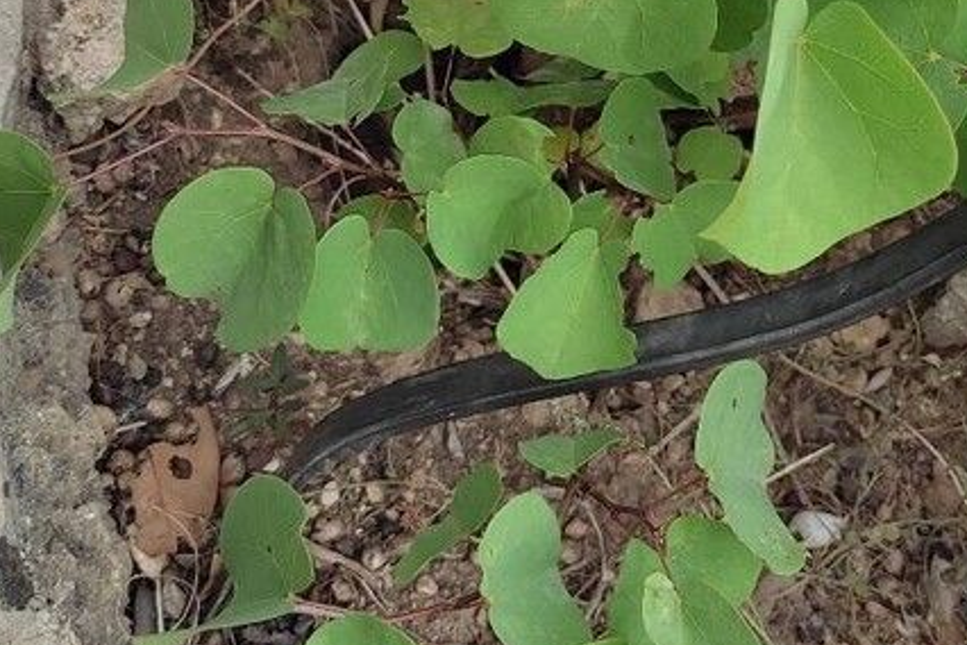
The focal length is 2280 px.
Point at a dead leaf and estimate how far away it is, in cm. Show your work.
Location: (175, 491)
Endpoints: (150, 555), (207, 409)
Size in pixels = sqrt((207 - 150)**2 + (555 - 409)**2) = 157 px
Physical size ~ 4.7 cm
Distance = focal length * physical size / size in pixels = 2280 * 4.7 / 157 = 68.3 cm
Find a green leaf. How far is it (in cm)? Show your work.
Location: (834, 139)
Endpoints: (779, 271), (877, 26)
Size in pixels = sqrt((877 - 779)**2 + (271 - 26)**2) = 264 px
Physical size ~ 5.7 cm
Distance = focal length * physical size / size in pixels = 2280 * 5.7 / 264 = 49.2 cm
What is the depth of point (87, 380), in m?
0.676
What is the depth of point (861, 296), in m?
0.659
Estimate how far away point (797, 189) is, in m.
0.487
